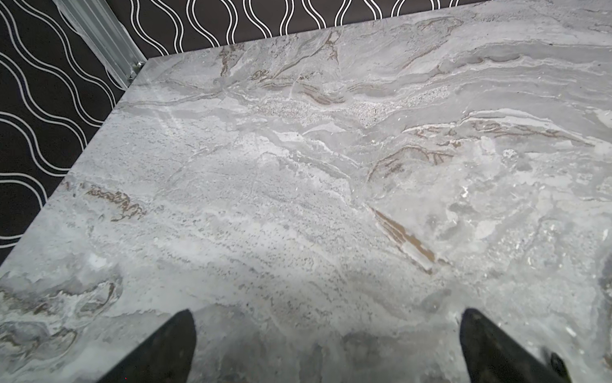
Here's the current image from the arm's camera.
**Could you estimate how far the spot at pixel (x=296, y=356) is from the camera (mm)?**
146 mm

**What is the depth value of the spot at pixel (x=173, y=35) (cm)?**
42.1 cm

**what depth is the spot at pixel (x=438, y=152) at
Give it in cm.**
20.1 cm

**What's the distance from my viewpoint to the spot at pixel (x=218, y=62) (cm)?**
35.9 cm

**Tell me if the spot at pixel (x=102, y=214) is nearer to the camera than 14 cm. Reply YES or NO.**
NO

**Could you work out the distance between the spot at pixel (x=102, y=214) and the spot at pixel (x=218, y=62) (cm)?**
21.8 cm

